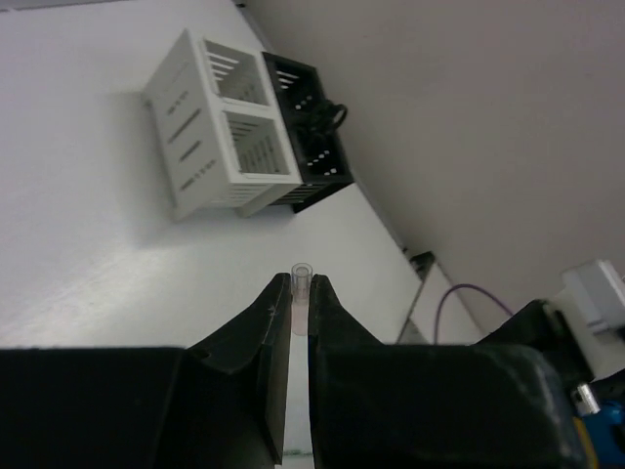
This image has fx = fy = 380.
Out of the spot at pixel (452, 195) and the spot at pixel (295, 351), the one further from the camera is the spot at pixel (452, 195).
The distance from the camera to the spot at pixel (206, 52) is 42.1 centimetres.
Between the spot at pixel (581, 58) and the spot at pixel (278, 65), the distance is 45.9 centimetres.
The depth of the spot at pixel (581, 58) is 57.3 centimetres.
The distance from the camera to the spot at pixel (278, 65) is 52.1 centimetres.
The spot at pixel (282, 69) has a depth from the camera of 53.3 centimetres.
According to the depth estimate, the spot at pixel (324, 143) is 54.2 centimetres from the camera.
